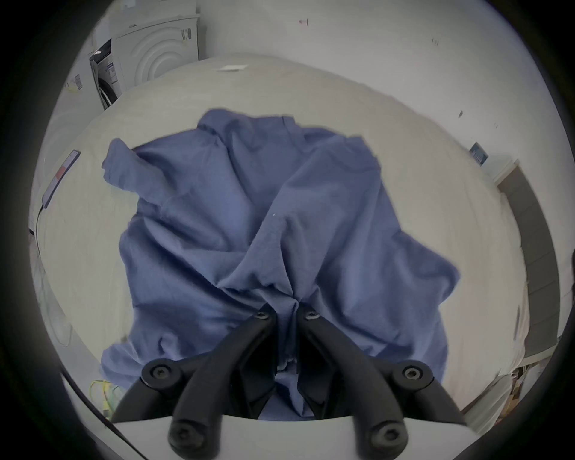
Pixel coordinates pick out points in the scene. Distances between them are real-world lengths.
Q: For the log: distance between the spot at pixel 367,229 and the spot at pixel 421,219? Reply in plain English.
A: Estimated: 0.129 metres.
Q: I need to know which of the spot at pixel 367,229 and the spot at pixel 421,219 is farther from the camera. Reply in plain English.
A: The spot at pixel 421,219, by depth.
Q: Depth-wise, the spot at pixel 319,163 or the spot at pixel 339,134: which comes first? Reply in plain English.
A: It's the spot at pixel 319,163.
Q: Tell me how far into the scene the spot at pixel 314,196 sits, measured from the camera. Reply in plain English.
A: Roughly 0.167 metres.
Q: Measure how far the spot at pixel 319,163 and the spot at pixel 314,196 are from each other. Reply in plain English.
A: About 0.056 metres apart.
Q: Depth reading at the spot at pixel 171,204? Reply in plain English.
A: It's about 0.139 metres away.
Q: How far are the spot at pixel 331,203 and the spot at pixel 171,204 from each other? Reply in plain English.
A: Close to 0.161 metres.
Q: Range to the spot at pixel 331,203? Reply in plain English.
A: The camera is 0.171 metres from the spot at pixel 331,203.
